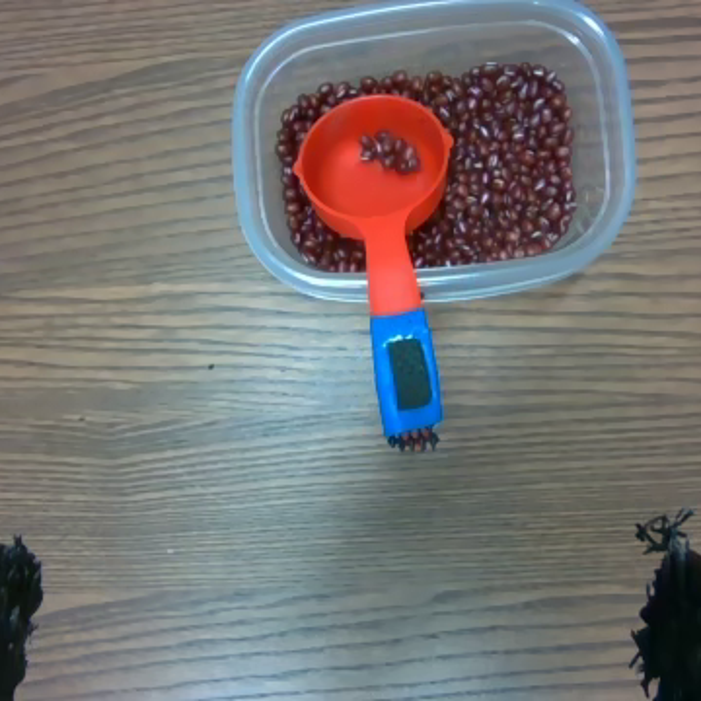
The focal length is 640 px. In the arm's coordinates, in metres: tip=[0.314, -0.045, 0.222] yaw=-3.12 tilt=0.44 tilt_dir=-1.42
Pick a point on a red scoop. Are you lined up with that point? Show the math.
Red scoop: at (378, 172)
Going straight down, the gripper lands at: (378, 420)
Offset right in the image ≈ 0.000 m
Offset up in the image ≈ 0.119 m
Image right, in the arm's axes = (cos(yaw), sin(yaw)) = (cos(-3.12), sin(-3.12)) = (-1.000, -0.022)
Image up, in the arm's axes = (-sin(yaw), cos(yaw)) = (0.022, -1.000)
Move = offset right * image right + offset up * image up = 0.000 * (-1.000, -0.022) + 0.119 * (0.022, -1.000) = (0.003, -0.119) m
New position = tip + move = (0.314, -0.045) + (0.003, -0.119) = (0.317, -0.164) m
Length of the move = sqrt(0.003^2 + (-0.119)^2) = 0.119 m
Lined up (within 0.02 m)? 0.119 >= 0.02, so no
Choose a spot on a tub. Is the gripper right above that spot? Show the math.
Tub: at (602, 117)
Going straight down, the gripper lands at: (378, 420)
Offset right in the image ≈ 0.091 m
Offset up in the image ≈ 0.131 m
Image right, in the arm's axes = (cos(yaw), sin(yaw)) = (cos(-3.12), sin(-3.12)) = (-1.000, -0.022)
Image up, in the arm's axes = (-sin(yaw), cos(yaw)) = (0.022, -1.000)
Move = offset right * image right + offset up * image up = 0.091 * (-1.000, -0.022) + 0.131 * (0.022, -1.000) = (-0.088, -0.133) m
New position = tip + move = (0.314, -0.045) + (-0.088, -0.133) = (0.226, -0.178) m
Length of the move = sqrt((-0.088)^2 + (-0.133)^2) = 0.159 m
Lined up (within 0.02 m)? 0.159 >= 0.02, so no
